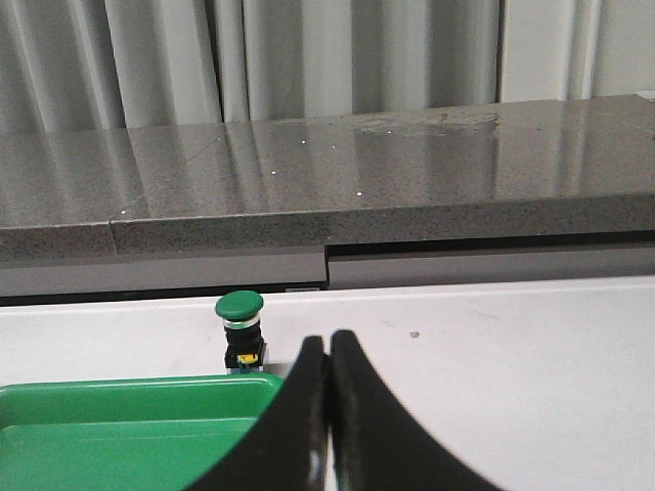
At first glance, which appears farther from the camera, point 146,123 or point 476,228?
point 146,123

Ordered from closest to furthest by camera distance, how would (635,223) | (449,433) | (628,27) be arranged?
(449,433), (635,223), (628,27)

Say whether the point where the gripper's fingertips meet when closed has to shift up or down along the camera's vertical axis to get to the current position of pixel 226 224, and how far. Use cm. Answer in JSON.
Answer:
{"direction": "up", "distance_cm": 4.2}

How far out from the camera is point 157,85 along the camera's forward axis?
1.149m

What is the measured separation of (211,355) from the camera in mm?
473

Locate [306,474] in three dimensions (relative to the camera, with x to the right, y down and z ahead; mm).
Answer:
(-2, 30, 63)

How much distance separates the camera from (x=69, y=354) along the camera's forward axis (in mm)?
490

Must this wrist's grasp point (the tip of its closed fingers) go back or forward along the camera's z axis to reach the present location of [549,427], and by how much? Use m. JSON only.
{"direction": "forward", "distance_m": 0.244}

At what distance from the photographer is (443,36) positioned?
106.5 centimetres

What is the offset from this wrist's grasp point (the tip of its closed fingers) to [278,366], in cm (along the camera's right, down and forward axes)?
(-4.3, 8.6, 33.0)

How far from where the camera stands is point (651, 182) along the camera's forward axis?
1.739ft

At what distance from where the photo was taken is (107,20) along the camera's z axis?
109.4 cm

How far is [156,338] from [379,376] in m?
0.459

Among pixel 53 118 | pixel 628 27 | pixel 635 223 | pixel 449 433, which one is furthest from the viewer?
pixel 53 118

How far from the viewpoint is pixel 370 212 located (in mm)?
522

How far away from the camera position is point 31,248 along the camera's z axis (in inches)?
21.79

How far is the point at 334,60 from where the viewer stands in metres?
1.092

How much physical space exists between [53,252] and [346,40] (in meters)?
0.746

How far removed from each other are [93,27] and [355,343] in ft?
3.886

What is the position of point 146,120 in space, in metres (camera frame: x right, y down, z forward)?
(-0.407, -0.261, 1.163)

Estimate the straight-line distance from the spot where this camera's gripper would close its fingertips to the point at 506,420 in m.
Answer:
0.302

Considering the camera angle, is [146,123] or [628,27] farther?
[146,123]

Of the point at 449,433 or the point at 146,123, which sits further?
the point at 146,123

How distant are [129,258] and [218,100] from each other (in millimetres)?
659

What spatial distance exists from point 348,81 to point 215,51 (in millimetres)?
297

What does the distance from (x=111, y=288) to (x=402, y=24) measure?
819 mm

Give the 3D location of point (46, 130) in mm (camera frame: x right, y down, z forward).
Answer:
(-637, -237, 1167)
